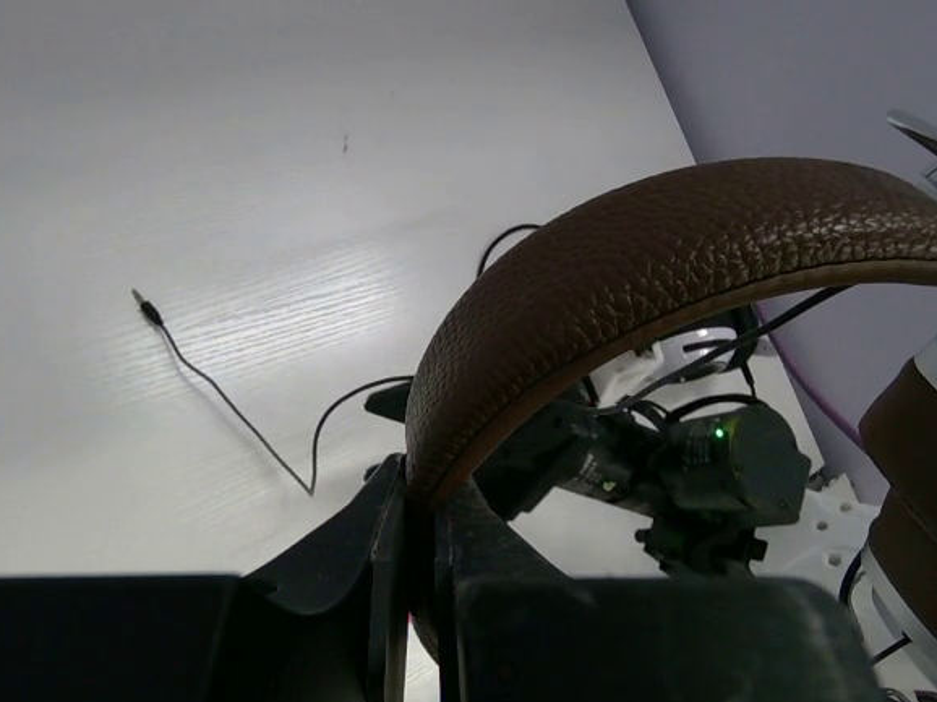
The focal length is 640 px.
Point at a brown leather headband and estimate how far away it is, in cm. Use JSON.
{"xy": [678, 247], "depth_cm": 8.9}
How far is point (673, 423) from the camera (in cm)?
38.9
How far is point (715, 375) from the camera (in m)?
0.715
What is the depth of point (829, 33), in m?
0.637
